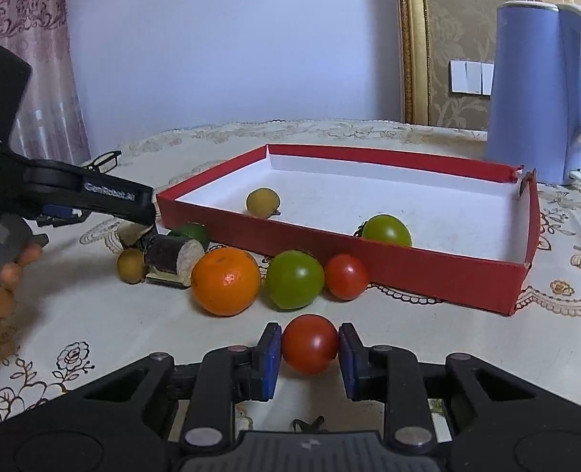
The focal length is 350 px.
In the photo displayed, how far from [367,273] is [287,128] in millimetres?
578

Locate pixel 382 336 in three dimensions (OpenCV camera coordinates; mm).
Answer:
(49, 54, 182)

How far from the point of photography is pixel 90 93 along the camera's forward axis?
1.190 m

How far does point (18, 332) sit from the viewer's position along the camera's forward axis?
0.210m

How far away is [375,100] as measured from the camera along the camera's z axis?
3.263 ft

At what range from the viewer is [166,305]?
23.0 cm

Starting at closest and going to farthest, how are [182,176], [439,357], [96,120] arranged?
1. [439,357]
2. [182,176]
3. [96,120]

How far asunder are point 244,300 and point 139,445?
158mm

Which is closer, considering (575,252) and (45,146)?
(575,252)

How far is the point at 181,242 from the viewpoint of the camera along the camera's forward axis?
0.788 ft

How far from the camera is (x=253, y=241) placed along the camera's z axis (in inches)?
10.69

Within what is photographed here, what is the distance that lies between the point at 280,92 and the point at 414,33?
44.6 cm

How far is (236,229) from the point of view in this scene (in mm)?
275

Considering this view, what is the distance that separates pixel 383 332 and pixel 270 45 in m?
1.028

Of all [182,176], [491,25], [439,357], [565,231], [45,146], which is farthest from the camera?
[45,146]

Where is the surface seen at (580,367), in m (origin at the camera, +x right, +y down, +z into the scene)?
(0.151, 0.068, 0.132)

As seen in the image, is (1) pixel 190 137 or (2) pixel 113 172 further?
(1) pixel 190 137

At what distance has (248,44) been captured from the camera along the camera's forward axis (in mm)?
997

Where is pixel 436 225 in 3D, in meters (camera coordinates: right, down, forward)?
(0.123, -0.009, 0.284)

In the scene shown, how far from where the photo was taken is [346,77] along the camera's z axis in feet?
3.226

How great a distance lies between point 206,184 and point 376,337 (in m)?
0.266

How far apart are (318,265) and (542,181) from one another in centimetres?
34.4
